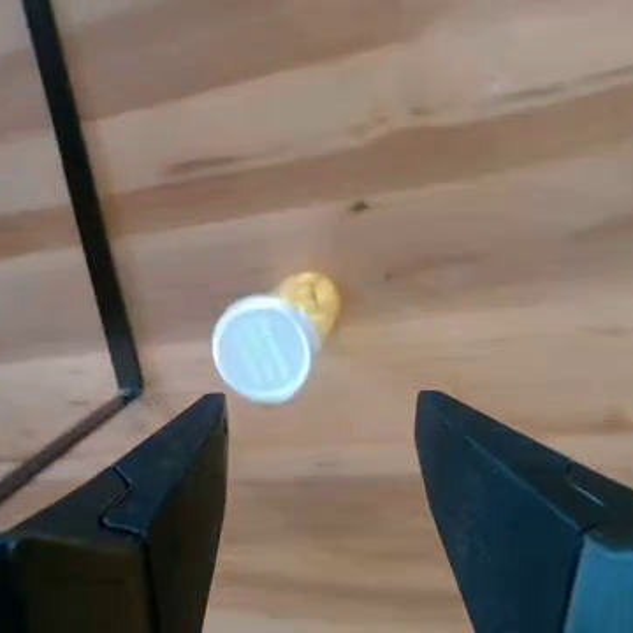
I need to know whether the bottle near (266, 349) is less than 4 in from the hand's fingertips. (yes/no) Yes
